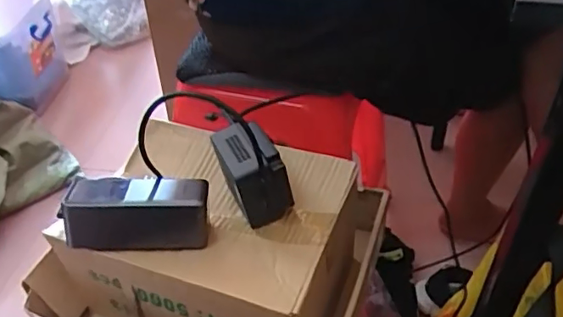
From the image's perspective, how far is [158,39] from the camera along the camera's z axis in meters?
1.07

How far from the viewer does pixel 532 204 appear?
1.635 feet

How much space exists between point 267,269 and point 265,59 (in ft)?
0.94

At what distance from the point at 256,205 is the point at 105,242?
5.51 inches

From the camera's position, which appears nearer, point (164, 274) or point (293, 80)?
point (164, 274)

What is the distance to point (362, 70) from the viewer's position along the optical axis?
0.67 m

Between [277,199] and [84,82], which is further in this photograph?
[84,82]

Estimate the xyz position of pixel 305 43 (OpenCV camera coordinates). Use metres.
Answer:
(0.027, -0.130, 0.634)

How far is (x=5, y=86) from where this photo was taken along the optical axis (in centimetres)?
135.9

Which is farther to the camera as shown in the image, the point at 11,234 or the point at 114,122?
the point at 114,122

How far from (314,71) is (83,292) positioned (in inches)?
14.55

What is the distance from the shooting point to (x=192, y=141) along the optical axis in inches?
24.78

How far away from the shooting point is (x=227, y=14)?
0.64 m

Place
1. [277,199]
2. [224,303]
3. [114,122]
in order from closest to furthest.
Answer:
1. [224,303]
2. [277,199]
3. [114,122]

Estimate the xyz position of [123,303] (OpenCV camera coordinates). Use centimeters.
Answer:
(-16.1, 14.8, 57.2)

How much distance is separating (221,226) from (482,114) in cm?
52.8

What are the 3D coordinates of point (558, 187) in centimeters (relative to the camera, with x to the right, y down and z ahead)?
(23.5, 2.5, 47.6)

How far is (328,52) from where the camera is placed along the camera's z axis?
2.130 feet

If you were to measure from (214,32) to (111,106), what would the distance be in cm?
95.4

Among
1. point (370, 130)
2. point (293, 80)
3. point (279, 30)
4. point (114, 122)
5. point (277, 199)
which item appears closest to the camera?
point (277, 199)

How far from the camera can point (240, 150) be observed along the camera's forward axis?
1.678 feet

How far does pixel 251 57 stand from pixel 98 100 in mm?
994

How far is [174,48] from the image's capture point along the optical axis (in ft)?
3.41
